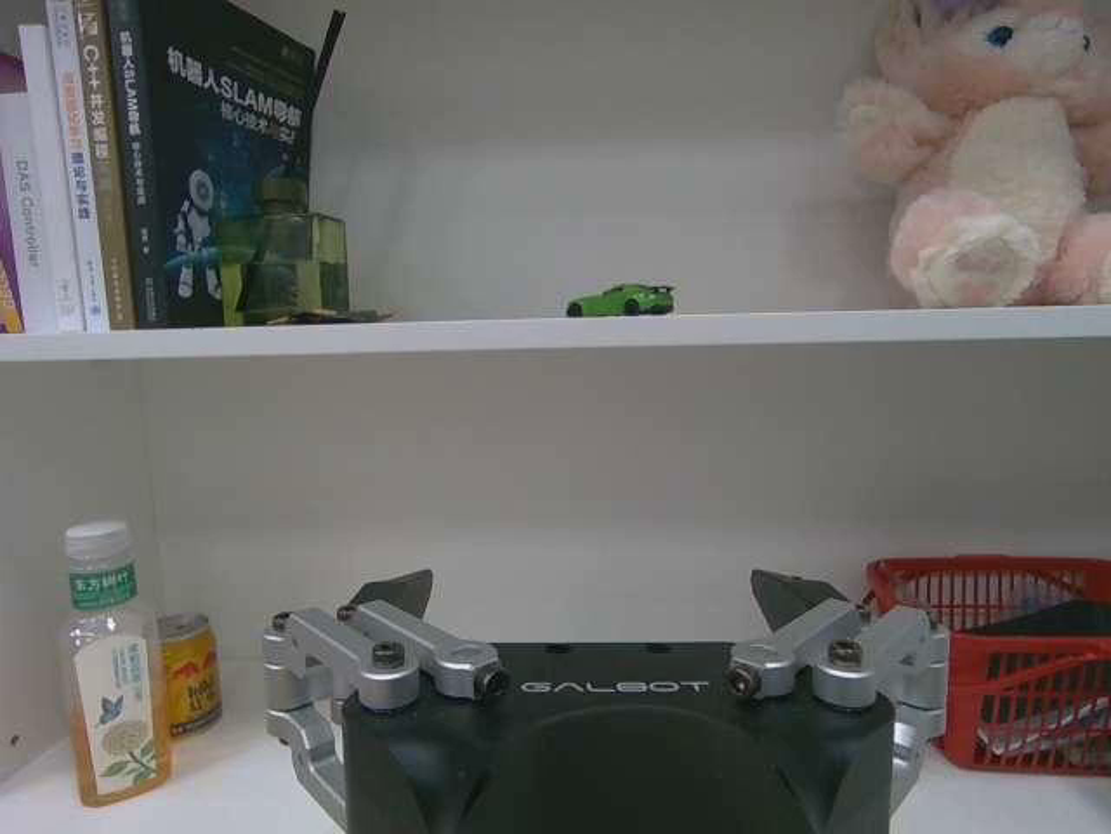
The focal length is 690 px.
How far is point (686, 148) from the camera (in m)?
0.618
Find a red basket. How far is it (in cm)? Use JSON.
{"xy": [1028, 695], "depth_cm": 48.7}
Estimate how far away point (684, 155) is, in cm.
61.9
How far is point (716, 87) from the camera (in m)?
0.608
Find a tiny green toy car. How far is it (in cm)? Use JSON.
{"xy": [631, 299], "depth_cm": 47.3}
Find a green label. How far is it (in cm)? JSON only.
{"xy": [94, 591], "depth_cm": 49.0}
